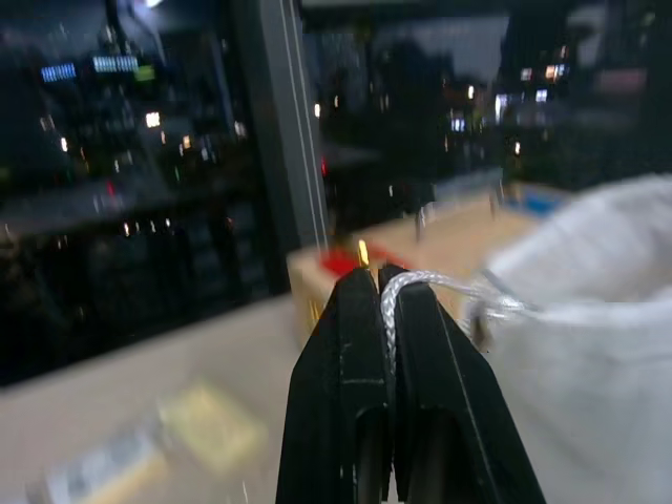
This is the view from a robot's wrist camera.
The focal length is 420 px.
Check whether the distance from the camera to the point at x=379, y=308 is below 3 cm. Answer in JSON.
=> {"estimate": false}
